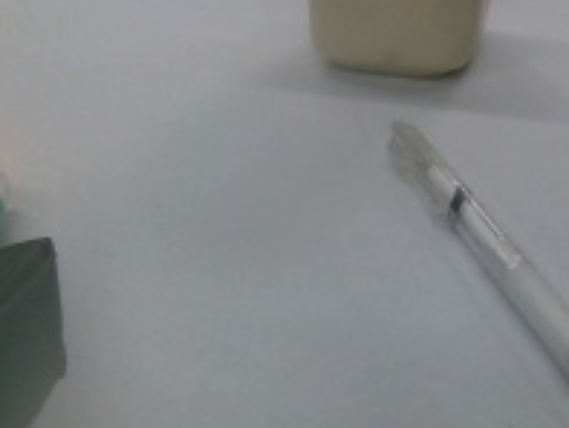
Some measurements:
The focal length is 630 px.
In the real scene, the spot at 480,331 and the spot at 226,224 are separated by 9 centimetres, point to point.
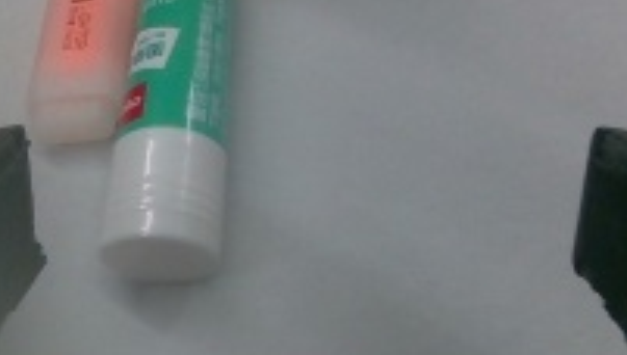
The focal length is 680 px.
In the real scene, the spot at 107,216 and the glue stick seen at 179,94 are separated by 3 centimetres, point to point.
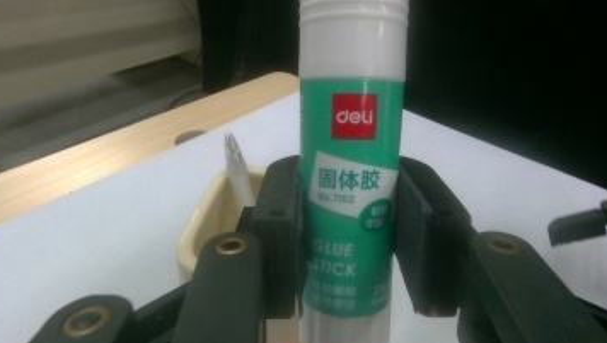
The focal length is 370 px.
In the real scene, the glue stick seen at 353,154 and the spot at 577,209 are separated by 42 centimetres, point to point.
